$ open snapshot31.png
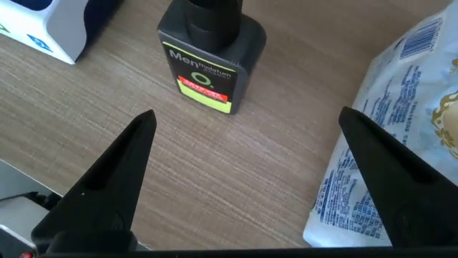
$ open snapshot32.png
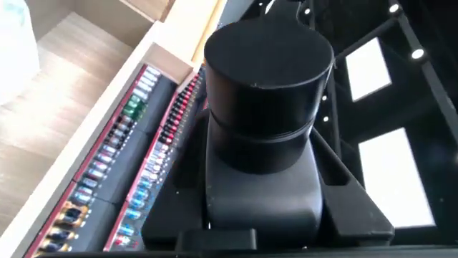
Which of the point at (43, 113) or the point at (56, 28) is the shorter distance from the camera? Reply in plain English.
Between the point at (56, 28) and the point at (43, 113), the nearer to the camera turns out to be the point at (43, 113).
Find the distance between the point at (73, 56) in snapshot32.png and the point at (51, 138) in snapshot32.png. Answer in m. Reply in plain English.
As the crow flies, the point at (73, 56) in snapshot32.png to the point at (51, 138) in snapshot32.png is 0.268 m.
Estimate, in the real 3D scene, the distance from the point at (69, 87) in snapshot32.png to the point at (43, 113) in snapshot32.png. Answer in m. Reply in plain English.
The point at (43, 113) in snapshot32.png lies at a distance from the point at (69, 87) in snapshot32.png of about 0.104 m.
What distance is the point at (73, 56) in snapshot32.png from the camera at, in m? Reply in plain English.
Looking through the camera, the point at (73, 56) in snapshot32.png is about 0.695 m away.
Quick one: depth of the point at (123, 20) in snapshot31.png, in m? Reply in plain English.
The range from the camera to the point at (123, 20) in snapshot31.png is 0.251 m.
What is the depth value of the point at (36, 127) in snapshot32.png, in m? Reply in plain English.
Looking through the camera, the point at (36, 127) in snapshot32.png is about 0.563 m away.
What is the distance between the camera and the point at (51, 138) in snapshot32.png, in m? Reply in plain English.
The distance between the lens and the point at (51, 138) in snapshot32.png is 0.574 m.
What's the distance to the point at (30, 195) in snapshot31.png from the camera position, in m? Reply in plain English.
The depth of the point at (30, 195) in snapshot31.png is 0.206 m.
